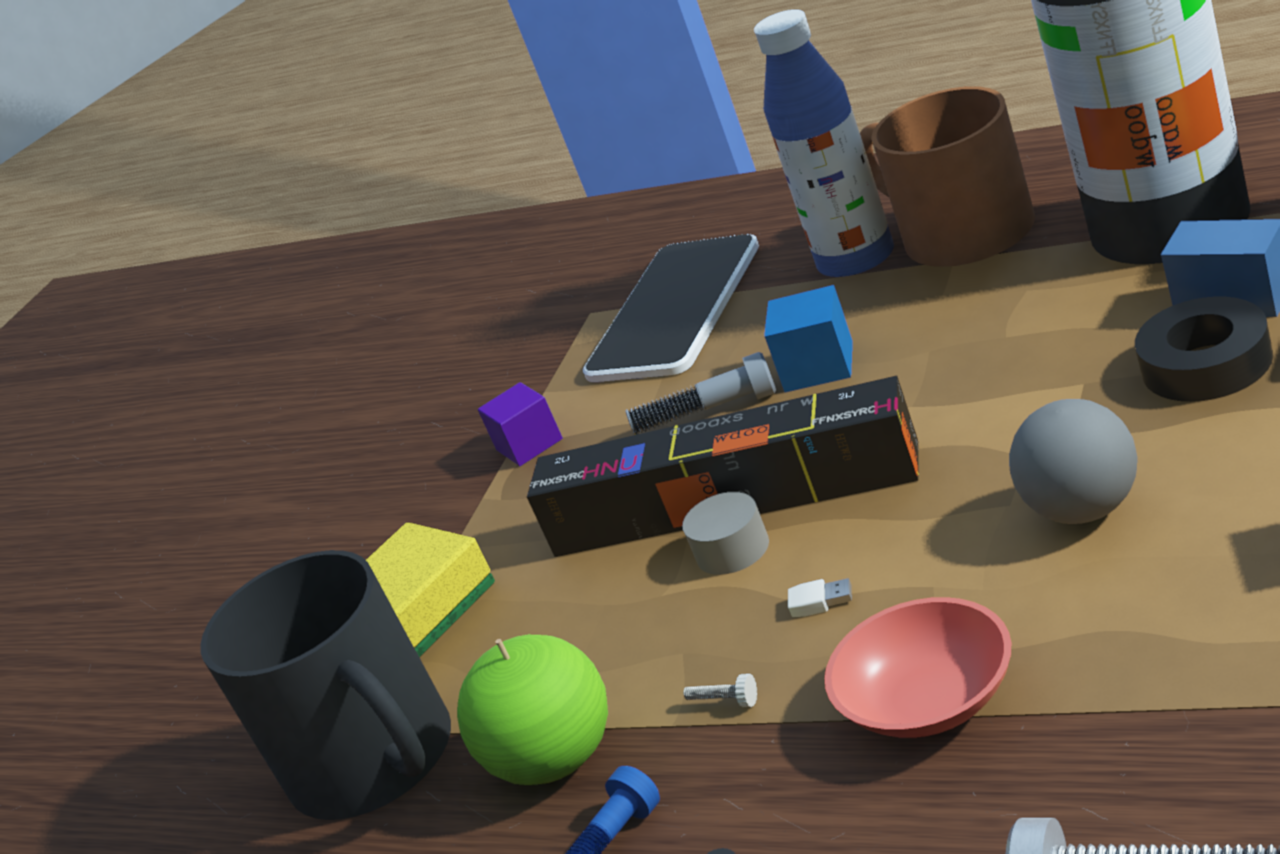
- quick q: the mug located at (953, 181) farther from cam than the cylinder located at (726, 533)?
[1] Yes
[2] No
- [1]
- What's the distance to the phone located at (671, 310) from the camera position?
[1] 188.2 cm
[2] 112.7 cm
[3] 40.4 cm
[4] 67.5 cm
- [2]
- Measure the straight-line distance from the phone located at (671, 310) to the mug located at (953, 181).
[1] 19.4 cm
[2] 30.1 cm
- [1]
